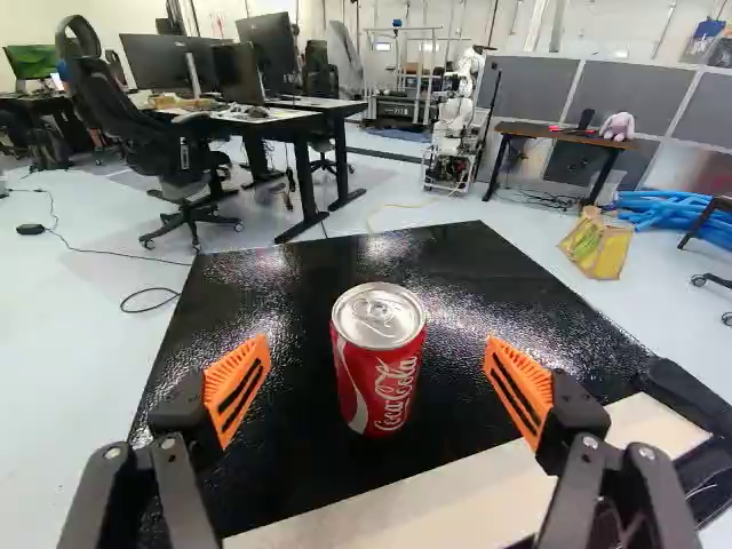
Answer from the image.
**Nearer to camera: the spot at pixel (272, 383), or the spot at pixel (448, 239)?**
The spot at pixel (272, 383) is nearer the lens.

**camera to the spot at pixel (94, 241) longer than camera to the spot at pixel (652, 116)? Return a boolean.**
False

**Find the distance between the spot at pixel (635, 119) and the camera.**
2.41 metres, roughly.

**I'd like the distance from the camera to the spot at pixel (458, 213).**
2.49 metres, roughly.

